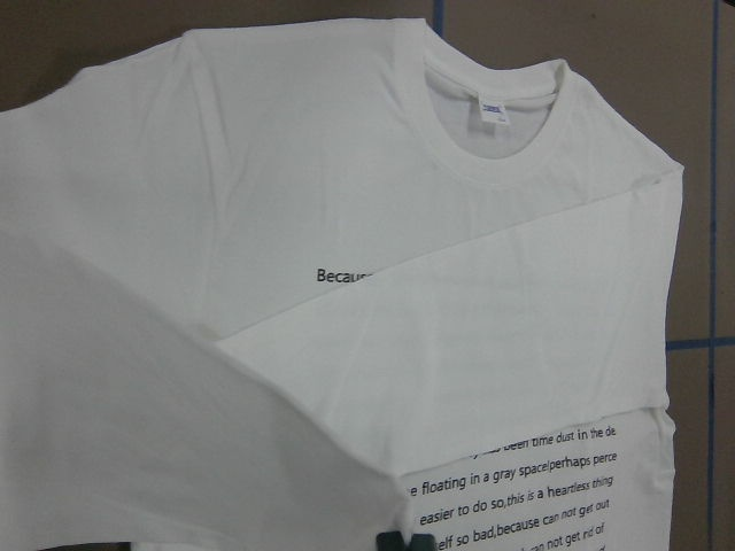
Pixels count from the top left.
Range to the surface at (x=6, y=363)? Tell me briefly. 0.252 m or so.
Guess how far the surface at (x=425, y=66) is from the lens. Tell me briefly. It's 0.412 m away.
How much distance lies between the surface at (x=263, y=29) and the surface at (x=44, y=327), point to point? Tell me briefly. About 0.225 m, straight-line.
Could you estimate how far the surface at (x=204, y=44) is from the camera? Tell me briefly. It's 0.329 m away.
